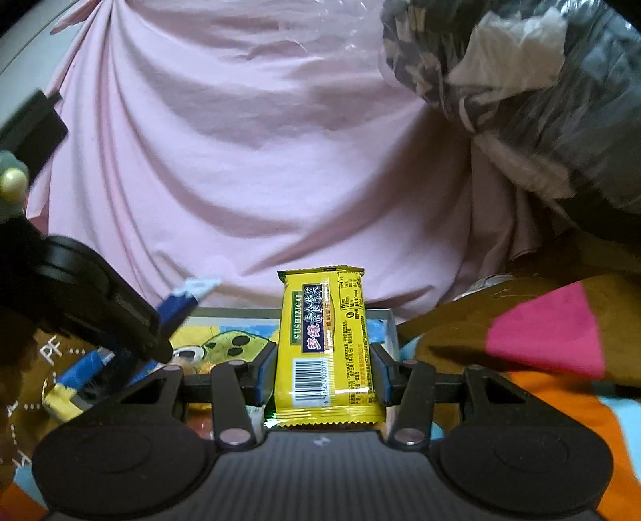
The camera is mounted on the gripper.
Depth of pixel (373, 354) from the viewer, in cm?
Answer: About 12.7 cm from the camera.
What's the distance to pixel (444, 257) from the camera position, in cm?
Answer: Close to 35.5 cm.
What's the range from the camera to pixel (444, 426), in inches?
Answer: Roughly 6.7 in from the viewpoint.
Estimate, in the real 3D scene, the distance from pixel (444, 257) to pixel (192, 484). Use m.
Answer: roughly 0.368 m
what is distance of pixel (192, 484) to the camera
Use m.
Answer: Pixel (192, 484) sits about 0.039 m away.
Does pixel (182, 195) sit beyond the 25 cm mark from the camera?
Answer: yes
